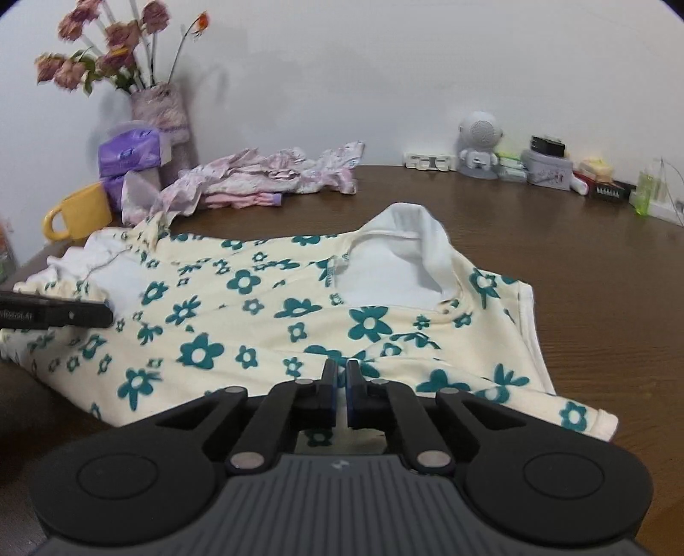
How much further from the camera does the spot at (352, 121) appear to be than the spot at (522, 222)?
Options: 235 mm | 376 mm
235 mm
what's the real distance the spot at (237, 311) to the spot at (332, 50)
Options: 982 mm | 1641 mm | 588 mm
588 mm
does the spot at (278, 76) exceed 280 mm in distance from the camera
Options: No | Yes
Yes
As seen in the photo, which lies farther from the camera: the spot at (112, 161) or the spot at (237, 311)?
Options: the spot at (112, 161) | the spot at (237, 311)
the spot at (112, 161)
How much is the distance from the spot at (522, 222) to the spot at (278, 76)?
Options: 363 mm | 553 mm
553 mm
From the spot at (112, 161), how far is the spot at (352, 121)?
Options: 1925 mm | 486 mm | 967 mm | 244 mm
486 mm
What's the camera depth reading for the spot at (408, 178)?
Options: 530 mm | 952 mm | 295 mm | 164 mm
530 mm
